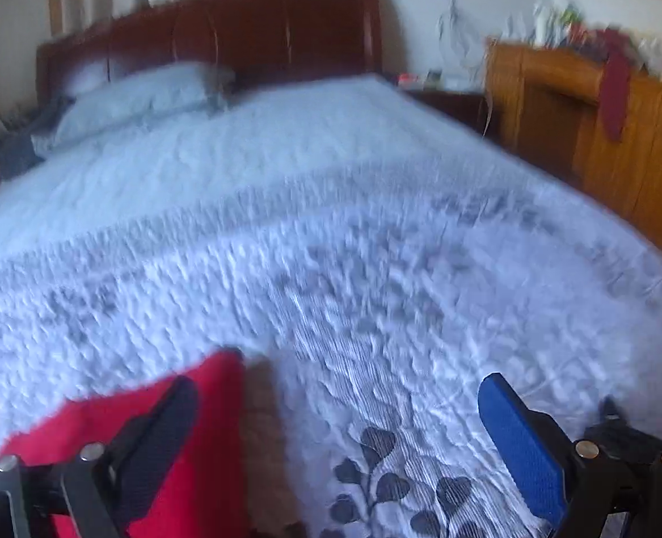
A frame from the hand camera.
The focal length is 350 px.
distance camera the dark wooden headboard at 214,33
128 centimeters
i need the depth for pixel 172,414
9 centimeters
Which has the lower depth value, pixel 342,119 or pixel 173,74?
Pixel 342,119
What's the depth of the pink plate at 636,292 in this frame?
No pink plate in view, so I can't say.
